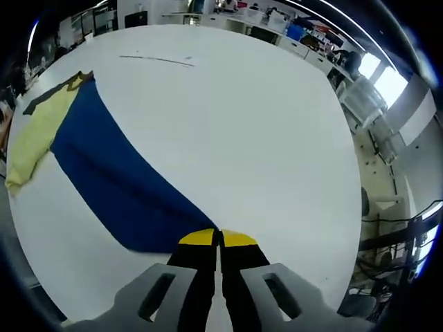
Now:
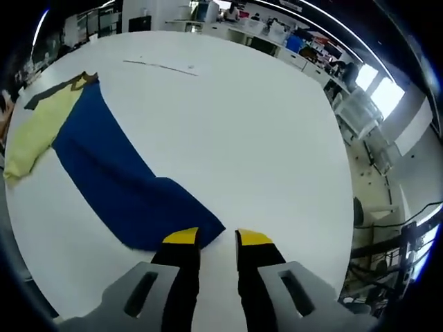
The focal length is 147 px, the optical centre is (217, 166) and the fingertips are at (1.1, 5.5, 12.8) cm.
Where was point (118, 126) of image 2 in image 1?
[115, 124]
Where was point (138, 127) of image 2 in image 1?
[135, 123]
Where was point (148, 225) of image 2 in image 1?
[149, 226]
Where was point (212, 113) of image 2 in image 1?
[212, 104]
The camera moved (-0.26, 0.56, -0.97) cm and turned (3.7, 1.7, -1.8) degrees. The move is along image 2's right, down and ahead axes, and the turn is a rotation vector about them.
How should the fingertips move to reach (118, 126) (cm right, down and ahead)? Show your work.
In image 1: (115, 124)
Lens distortion: too large to triangulate
Depth ≈ 18.6 cm
Right of the camera ≈ -15.6 cm
Down from the camera ≈ -6.4 cm
Offset = (right, down, depth) − fingertips = (-15.6, -6.4, 18.6) − (1.1, 5.5, 12.8) = (-16.7, -11.9, 5.8) cm
Would the fingertips close on that exact spot? no
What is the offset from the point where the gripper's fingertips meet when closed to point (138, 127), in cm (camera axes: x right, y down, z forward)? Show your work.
In image 1: (135, 123)
Lens distortion: too large to triangulate
Depth ≈ 19.2 cm
Right of the camera ≈ -12.0 cm
Down from the camera ≈ -5.9 cm
Offset = (right, down, depth) − fingertips = (-12.0, -5.9, 19.2) − (1.1, 5.5, 12.8) = (-13.1, -11.4, 6.4) cm
Would the fingertips close on that exact spot? no
